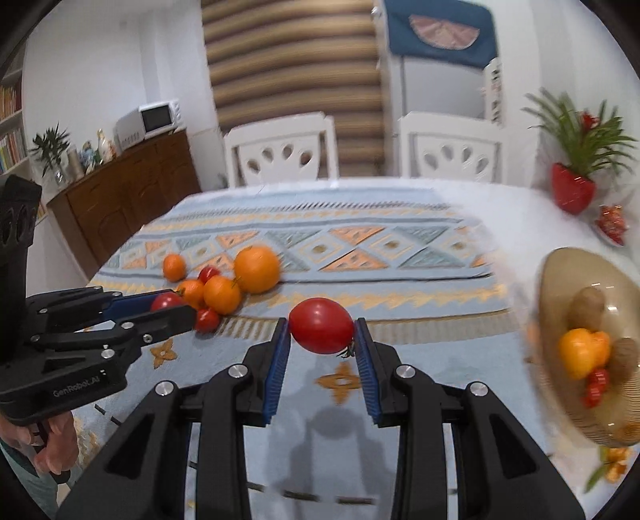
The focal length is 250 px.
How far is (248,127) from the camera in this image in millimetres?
686

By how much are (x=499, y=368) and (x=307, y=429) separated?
0.177 metres

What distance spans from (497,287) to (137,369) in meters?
0.436

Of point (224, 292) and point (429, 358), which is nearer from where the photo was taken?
point (429, 358)

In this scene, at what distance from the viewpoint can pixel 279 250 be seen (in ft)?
1.169

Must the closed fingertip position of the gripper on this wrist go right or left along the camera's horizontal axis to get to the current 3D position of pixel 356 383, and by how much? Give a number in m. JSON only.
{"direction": "right", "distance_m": 0.029}

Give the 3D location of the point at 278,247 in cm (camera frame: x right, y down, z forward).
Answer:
(-6.2, -2.6, 36.3)

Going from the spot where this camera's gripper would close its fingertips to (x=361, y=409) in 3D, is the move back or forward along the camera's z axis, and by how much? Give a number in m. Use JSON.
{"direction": "forward", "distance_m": 0.041}

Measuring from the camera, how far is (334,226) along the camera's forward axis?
0.385 metres

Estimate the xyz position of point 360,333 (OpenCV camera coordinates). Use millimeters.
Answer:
(18, 31, 106)

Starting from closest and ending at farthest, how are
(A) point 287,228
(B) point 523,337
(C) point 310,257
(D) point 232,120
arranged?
(B) point 523,337 < (C) point 310,257 < (A) point 287,228 < (D) point 232,120

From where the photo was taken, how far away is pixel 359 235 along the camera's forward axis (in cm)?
35.6

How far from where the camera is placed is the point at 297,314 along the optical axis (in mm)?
117

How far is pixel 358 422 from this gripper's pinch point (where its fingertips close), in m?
0.096

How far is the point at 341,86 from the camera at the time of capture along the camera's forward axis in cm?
140.6

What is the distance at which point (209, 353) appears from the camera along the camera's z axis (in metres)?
0.226

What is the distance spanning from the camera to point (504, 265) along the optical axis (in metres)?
0.272

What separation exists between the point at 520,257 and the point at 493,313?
6.42 inches

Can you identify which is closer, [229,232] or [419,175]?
[229,232]

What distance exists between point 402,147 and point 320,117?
0.263m

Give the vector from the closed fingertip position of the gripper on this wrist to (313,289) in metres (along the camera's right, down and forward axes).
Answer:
(-0.010, -0.007, 0.158)

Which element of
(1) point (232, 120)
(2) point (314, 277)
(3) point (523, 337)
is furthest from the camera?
(1) point (232, 120)

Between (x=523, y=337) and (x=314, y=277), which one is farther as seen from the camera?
(x=314, y=277)

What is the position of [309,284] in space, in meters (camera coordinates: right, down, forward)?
(-0.013, 0.024, 0.295)

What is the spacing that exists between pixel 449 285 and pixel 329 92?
171.9cm

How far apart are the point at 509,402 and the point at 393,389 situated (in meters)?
0.169

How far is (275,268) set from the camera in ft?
0.911
